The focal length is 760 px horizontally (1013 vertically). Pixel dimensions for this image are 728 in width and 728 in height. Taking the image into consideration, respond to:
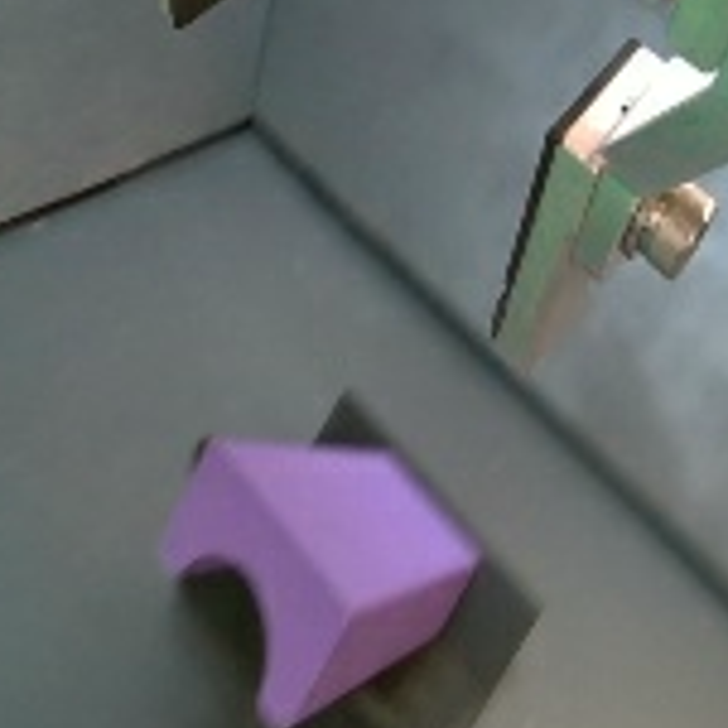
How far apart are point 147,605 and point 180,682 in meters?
0.03

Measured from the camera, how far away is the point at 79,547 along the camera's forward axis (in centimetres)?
33.9

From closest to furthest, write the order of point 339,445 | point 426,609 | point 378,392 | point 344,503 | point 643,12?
point 344,503
point 426,609
point 339,445
point 378,392
point 643,12

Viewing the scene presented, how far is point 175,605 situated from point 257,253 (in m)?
0.20

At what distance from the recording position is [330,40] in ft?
1.79

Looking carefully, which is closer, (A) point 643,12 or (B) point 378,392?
(B) point 378,392

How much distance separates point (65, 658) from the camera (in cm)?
31.1

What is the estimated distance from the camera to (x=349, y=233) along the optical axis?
0.52 m

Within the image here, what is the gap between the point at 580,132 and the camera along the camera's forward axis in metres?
0.11

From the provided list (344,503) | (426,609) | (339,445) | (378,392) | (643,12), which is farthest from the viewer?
(643,12)

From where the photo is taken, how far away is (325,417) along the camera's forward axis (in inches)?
16.70

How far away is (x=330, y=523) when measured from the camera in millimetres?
250

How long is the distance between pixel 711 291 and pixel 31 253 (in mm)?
396

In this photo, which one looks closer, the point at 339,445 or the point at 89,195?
the point at 339,445

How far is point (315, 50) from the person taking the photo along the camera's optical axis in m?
0.55

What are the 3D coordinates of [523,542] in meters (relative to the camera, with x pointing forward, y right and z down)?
(0.412, 0.083, 0.070)

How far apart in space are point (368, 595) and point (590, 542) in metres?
0.23

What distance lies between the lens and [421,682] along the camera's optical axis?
0.34 meters

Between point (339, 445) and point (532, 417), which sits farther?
point (532, 417)

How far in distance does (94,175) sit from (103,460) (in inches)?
6.55

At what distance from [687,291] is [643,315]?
0.085ft

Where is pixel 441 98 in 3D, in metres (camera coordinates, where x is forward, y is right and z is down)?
(0.513, 0.052, -0.136)

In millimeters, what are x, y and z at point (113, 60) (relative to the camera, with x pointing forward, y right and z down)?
(475, -165, -150)
